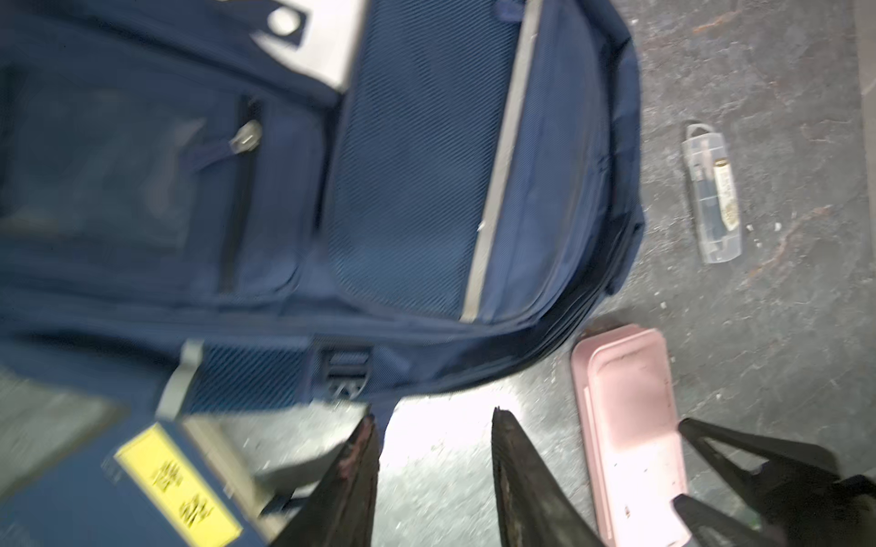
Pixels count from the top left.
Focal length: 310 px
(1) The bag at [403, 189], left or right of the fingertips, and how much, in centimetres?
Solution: Best guess: 2.0 centimetres left.
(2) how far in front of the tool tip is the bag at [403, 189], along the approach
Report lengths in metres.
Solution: Approx. 0.139 metres.
